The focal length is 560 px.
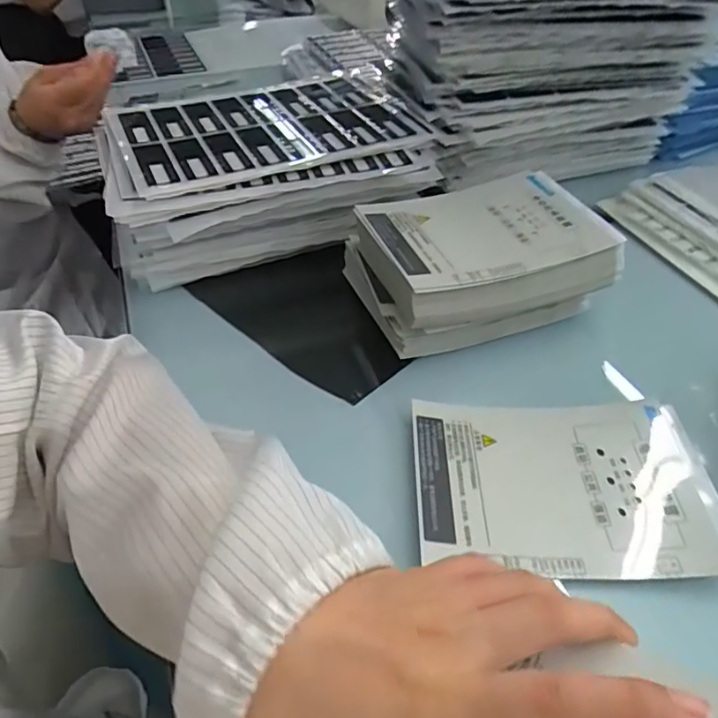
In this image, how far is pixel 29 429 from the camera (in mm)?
285

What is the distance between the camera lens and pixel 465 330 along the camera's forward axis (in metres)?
0.456

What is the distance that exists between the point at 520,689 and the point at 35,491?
0.260 metres

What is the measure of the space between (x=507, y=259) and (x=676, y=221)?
0.265m

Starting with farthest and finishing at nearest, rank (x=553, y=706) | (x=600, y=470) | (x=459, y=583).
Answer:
1. (x=600, y=470)
2. (x=459, y=583)
3. (x=553, y=706)

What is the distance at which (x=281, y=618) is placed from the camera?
0.668 ft

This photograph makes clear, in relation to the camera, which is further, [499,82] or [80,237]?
[80,237]

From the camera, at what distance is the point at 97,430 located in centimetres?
28.0

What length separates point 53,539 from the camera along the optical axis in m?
0.311

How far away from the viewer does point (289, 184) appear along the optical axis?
0.490m

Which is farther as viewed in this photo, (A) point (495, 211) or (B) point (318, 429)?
(A) point (495, 211)

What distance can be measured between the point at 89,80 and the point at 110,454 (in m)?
0.492

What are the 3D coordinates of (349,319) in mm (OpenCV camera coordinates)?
(-10, -42, 599)

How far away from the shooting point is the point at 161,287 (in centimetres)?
52.8

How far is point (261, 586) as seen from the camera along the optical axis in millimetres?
209

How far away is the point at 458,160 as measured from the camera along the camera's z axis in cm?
59.5

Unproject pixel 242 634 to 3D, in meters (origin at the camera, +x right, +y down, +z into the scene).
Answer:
(-0.041, 0.097, 0.198)

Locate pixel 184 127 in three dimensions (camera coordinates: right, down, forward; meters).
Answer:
(-0.177, -0.236, 0.570)

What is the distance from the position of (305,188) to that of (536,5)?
25.1cm

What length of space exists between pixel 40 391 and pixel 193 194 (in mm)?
238

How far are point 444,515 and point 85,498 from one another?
203mm

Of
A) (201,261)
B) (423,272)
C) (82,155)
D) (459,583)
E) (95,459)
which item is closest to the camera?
(459,583)

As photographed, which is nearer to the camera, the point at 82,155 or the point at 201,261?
the point at 201,261
